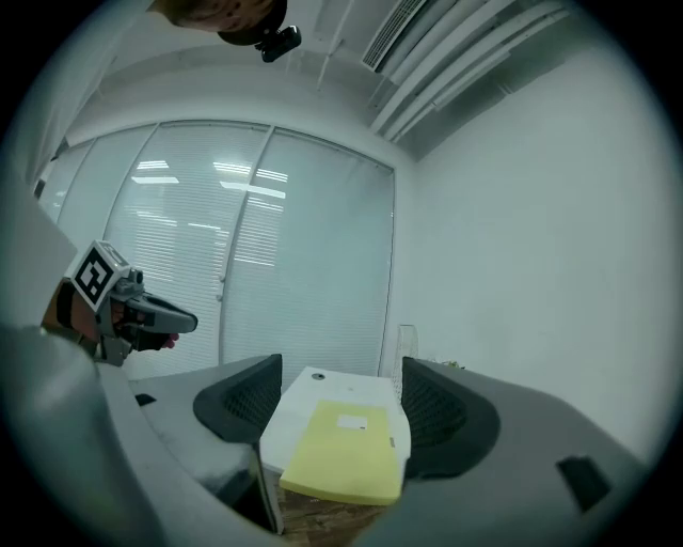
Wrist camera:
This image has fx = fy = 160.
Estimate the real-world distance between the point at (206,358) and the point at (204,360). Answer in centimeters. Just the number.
2.2
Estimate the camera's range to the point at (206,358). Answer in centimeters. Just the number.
71.7
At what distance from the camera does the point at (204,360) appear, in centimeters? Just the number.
71.0
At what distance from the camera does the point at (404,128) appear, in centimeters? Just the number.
127.3
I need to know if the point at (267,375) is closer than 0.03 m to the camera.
No
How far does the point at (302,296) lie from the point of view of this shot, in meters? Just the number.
0.992
